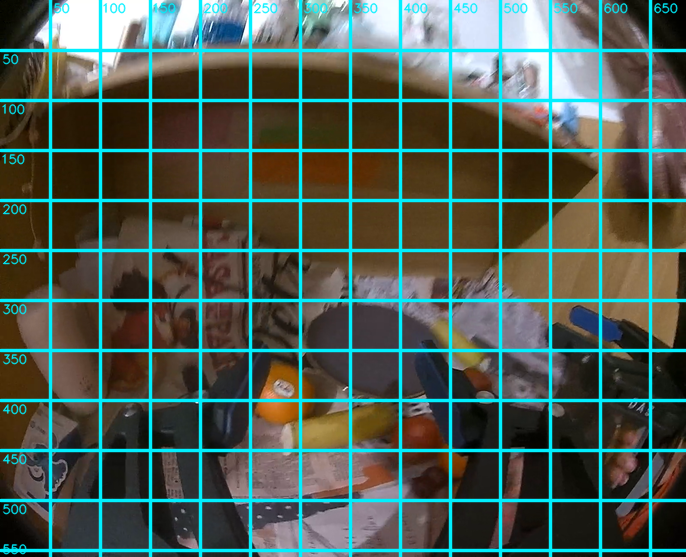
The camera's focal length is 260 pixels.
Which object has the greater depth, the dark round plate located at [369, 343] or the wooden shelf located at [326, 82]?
dark round plate
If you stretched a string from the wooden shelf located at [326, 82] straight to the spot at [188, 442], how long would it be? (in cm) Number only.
27.9
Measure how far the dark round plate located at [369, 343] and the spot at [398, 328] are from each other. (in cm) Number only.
6.1
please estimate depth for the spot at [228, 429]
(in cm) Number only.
6.5
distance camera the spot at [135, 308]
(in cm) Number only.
26.4
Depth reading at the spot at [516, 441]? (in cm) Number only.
6.0
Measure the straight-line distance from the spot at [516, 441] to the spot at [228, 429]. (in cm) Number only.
9.3
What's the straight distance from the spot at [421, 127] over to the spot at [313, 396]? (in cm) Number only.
43.5
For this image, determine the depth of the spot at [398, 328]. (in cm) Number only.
40.1
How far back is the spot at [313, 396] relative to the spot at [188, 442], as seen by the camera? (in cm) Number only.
19.0
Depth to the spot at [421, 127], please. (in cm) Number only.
38.7
